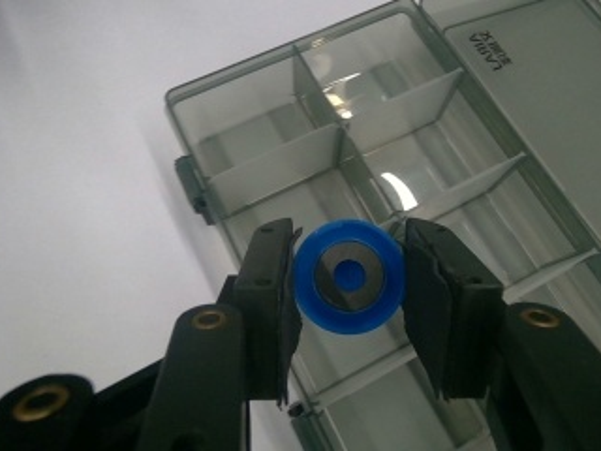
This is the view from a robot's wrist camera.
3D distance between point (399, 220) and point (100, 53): 7.8 in
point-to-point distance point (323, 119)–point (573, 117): 5.5 in
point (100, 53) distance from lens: 9.4 in
